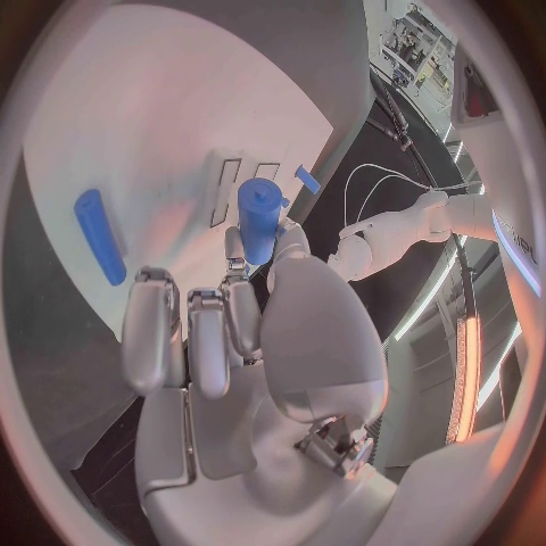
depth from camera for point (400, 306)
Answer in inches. 32.1
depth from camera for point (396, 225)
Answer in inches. 11.2
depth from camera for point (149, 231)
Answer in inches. 3.5
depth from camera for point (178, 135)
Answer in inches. 2.6
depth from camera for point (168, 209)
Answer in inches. 3.8
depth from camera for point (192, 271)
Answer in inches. 7.0
